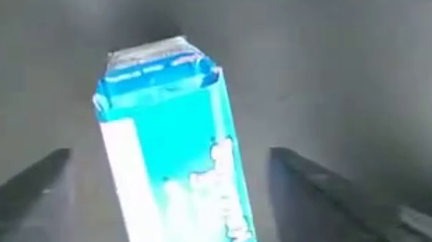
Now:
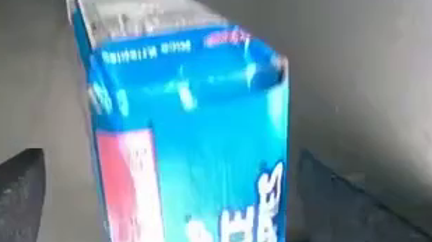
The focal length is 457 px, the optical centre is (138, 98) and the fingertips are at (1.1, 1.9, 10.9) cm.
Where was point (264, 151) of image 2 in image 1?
[213, 129]
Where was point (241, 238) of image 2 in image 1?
[207, 194]
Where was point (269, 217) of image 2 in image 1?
[226, 178]
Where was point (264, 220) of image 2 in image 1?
[223, 180]
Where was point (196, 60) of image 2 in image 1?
[163, 74]
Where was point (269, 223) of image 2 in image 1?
[227, 183]
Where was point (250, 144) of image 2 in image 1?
[201, 124]
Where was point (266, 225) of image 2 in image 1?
[225, 184]
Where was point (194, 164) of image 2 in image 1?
[164, 140]
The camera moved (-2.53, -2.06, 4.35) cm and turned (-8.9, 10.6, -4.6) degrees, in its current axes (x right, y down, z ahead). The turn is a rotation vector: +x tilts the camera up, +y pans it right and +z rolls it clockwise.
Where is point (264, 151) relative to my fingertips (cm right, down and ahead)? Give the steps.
Same point in image 1: (213, 129)
Lens distortion: small
Without the rotation = (213, 129) rotated by (8.9, -10.6, 4.6) degrees = (128, 60)
Shift in x = 128 - 264 = -136 px
Pixels from centre = 128 - 138 = -10 px
Depth = (focal length * move right - pixels from centre * move ahead) / shift = (457 * (-2.53) - (-10) * 4.35) / (-136) = (-1156.21 - (-43.5)) / (-136) = -1112.71 / (-136) = 8.2 cm
Right of the camera = (x - centre x) * depth / focal length = (264 - 138) * 8.2 / 457 = 2.3 cm
Down from the camera = (y - centre y) * depth / focal length = (151 - 98) * 8.2 / 457 = 1.0 cm
From the fingertips = (right, down, depth) - fingertips = (2.3, 1.0, 8.2) - (1.1, 1.9, 10.9) = (1.2, -0.9, -2.7) cm
Would the fingertips close on that exact spot? maybe
